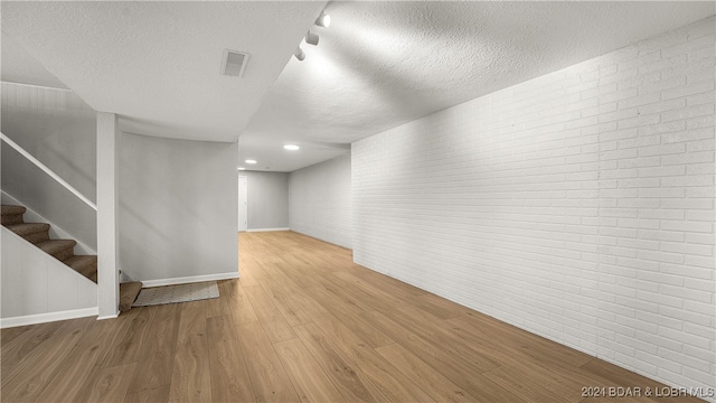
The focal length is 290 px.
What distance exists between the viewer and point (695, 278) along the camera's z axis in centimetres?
191

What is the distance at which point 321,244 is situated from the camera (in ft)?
26.7

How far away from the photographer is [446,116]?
3748 millimetres

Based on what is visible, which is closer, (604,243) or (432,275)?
(604,243)

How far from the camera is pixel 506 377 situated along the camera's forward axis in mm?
2074

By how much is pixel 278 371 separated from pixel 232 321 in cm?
111

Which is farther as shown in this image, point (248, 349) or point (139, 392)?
point (248, 349)

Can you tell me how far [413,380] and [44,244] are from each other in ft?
13.8

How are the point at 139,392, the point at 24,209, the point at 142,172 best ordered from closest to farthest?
1. the point at 139,392
2. the point at 24,209
3. the point at 142,172

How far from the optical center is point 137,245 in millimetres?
4148

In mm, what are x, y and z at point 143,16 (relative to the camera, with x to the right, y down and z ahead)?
(-1105, -955, 1479)

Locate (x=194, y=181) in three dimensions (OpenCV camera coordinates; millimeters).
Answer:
(-2557, -305, 4473)

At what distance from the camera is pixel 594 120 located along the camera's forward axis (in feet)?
7.83

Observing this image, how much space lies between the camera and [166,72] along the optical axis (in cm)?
209

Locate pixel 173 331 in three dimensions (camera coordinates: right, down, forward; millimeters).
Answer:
(-1755, 1243, 2734)

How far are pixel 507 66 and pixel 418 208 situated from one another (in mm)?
2177

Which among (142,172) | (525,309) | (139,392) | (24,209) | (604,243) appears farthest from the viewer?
(142,172)

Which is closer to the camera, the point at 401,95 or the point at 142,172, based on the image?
the point at 401,95

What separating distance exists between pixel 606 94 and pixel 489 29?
47.0 inches

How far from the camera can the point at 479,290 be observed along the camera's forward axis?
131 inches

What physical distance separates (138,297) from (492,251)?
4.39 metres

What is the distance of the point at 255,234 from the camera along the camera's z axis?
1028 centimetres

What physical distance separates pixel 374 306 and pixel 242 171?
9281 mm
